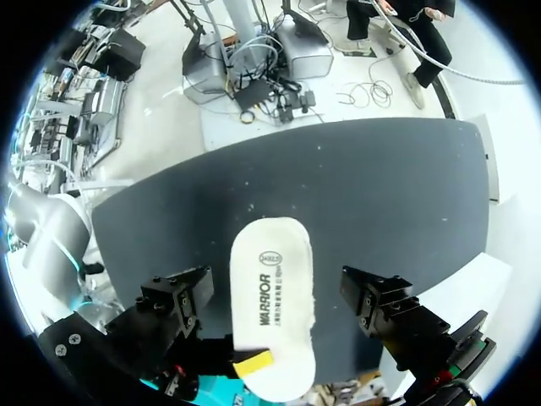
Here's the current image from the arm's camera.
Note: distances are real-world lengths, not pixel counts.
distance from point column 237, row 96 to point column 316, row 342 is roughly 109.5 centimetres
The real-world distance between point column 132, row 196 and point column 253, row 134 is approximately 72.9 centimetres.
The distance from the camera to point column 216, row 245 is 29.3 centimetres.
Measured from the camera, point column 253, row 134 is 90.0 centimetres away.
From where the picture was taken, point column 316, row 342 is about 30.4 centimetres away.
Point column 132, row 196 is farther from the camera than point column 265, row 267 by 17.0 centimetres.
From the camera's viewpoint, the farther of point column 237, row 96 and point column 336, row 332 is point column 237, row 96.
